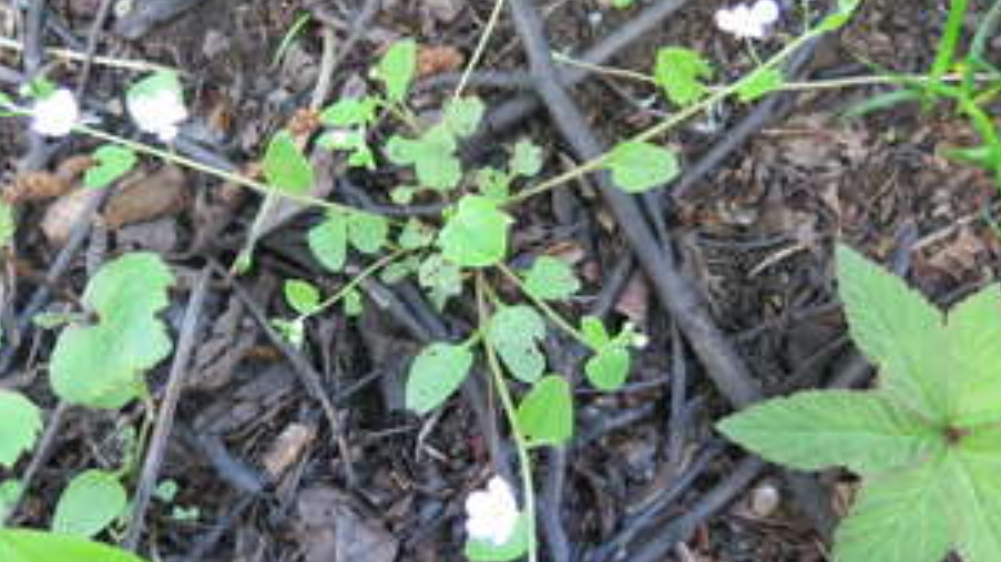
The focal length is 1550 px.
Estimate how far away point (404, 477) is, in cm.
39.0
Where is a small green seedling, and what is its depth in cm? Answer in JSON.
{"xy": [919, 440], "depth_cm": 35.5}
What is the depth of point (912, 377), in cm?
35.8
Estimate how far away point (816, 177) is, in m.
0.415
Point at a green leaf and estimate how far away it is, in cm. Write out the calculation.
Pixel: (833, 430)
Opposite edges: (719, 423), (942, 437)
Size in the image = √((942 - 719)² + (437 - 423)²) = 223 px
Real size ≈ 5.1 cm
Distance from the camera = focal length · real size / size in the image = 1550 · 5.1 / 223 = 35.4 cm
